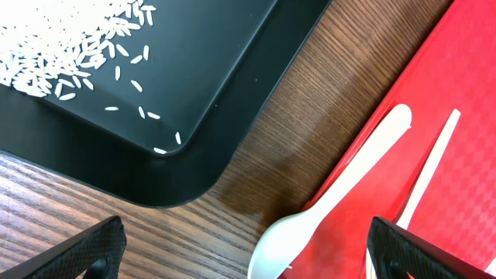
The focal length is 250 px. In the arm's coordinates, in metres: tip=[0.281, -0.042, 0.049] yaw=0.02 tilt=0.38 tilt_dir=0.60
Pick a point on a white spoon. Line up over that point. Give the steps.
White spoon: pixel (283, 241)
Where the gripper would land: (214, 171)
Gap right in the image ≈ 0.034 m
Gap up in the image ≈ -0.038 m
Image right, in the arm's axes = (cos(yaw), sin(yaw)) = (cos(0.02), sin(0.02)) = (1.000, 0.020)
Image up, in the arm's axes = (-sin(yaw), cos(yaw)) = (-0.020, 1.000)
Move = gap right × image right + gap up × image up = 0.034 × (1.000, 0.020) + (-0.038) × (-0.020, 1.000) = (0.035, -0.037) m
New position = tip + move = (0.281, -0.042) + (0.035, -0.037) = (0.316, -0.079) m
Distance to move = √(0.035² + (-0.037)²) = 0.051 m
Lined up before the move (within 0.02 m)? 0.051 ≥ 0.02, so no
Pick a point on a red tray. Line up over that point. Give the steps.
Red tray: pixel (446, 80)
Where the gripper would land: (214, 171)
Gap right in the image ≈ 0.179 m
Gap up in the image ≈ 0.054 m
Image right, in the arm's axes = (cos(yaw), sin(yaw)) = (cos(0.02), sin(0.02)) = (1.000, 0.020)
Image up, in the arm's axes = (-sin(yaw), cos(yaw)) = (-0.020, 1.000)
Move = gap right × image right + gap up × image up = 0.179 × (1.000, 0.020) + 0.054 × (-0.020, 1.000) = (0.178, 0.058) m
New position = tip + move = (0.281, -0.042) + (0.178, 0.058) = (0.459, 0.016) m
Distance to move = √(0.178² + 0.058²) = 0.187 m
Lined up before the move (within 0.02 m)? 0.187 ≥ 0.02, so no
